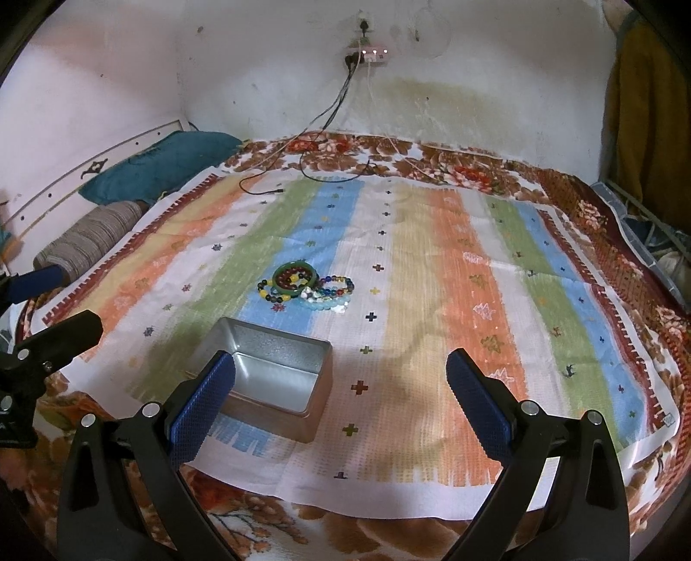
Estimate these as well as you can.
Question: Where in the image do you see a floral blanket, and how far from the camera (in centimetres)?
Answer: x=432, y=160, 88.1 centimetres

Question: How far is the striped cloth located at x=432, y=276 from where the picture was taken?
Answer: 44.9 centimetres

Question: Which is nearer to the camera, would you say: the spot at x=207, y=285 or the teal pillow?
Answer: the spot at x=207, y=285

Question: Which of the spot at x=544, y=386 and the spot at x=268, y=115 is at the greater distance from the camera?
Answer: the spot at x=268, y=115

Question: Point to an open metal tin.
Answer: x=270, y=380

